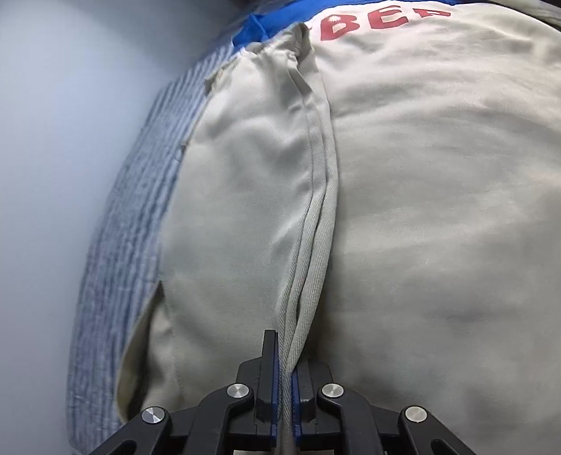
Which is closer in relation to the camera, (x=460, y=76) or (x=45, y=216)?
(x=460, y=76)

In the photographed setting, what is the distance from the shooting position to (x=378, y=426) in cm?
5.9

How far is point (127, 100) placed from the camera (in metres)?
0.444

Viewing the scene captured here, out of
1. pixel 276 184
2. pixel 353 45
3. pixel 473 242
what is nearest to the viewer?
pixel 473 242

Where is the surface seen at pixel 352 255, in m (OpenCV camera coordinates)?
(0.032, 0.012, 0.118)

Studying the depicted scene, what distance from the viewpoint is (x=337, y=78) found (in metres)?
0.185

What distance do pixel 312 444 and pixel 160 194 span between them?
0.264 m

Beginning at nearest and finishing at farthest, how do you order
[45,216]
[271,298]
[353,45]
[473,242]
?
[473,242], [271,298], [353,45], [45,216]

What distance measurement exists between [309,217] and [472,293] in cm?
8.1

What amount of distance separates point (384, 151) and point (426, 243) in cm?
5.6

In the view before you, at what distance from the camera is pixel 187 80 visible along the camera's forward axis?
1.425ft

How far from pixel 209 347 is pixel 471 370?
12.3 centimetres

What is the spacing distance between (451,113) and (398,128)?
1.33 inches

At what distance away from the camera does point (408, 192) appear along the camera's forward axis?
11.7 cm

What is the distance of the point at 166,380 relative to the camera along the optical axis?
0.130 metres

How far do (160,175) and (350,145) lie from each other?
222 mm

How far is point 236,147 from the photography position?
0.178m

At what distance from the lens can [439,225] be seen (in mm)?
103

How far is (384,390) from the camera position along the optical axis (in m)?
0.089

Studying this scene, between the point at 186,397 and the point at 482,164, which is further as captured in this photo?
the point at 186,397

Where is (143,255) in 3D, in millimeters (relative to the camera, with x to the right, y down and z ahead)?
(-129, 24, 231)

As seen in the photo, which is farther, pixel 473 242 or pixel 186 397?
pixel 186 397

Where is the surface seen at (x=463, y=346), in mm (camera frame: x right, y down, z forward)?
(70, 42, 78)
